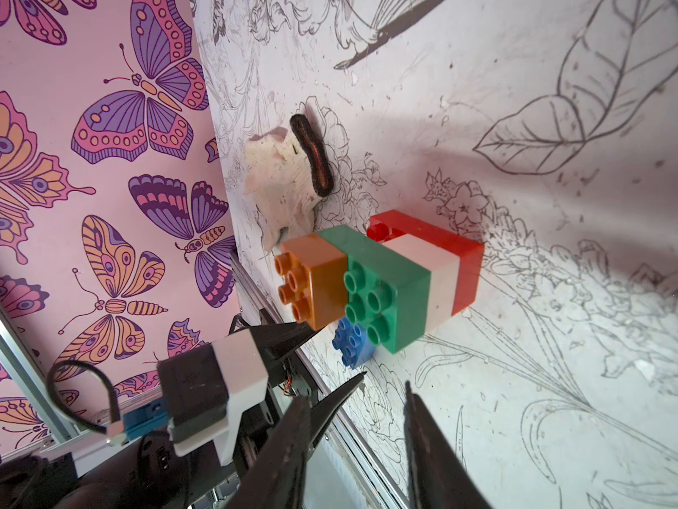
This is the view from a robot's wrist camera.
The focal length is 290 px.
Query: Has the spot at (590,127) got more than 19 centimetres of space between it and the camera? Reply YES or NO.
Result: NO
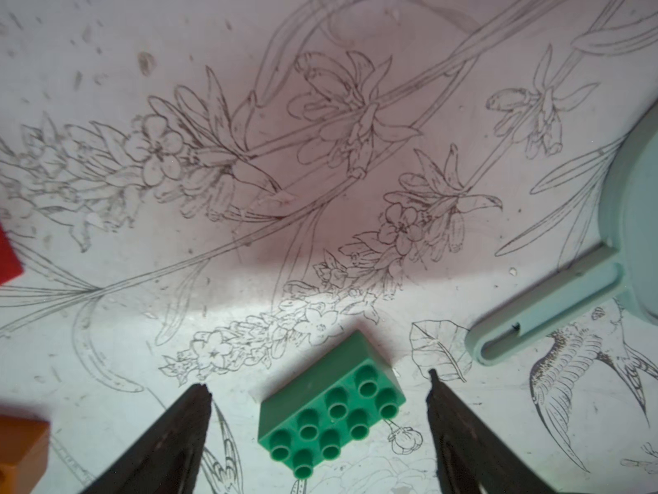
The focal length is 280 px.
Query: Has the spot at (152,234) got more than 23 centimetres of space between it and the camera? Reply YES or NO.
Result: NO
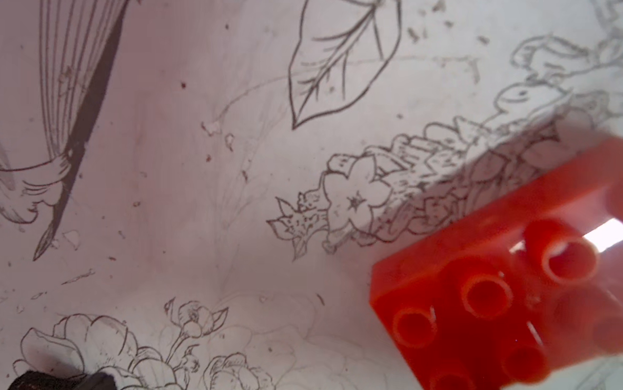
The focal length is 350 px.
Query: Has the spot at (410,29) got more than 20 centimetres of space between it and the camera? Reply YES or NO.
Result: NO
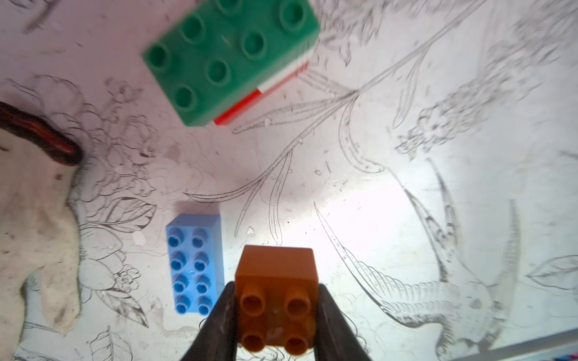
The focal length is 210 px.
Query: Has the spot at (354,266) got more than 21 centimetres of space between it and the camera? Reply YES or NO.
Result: NO
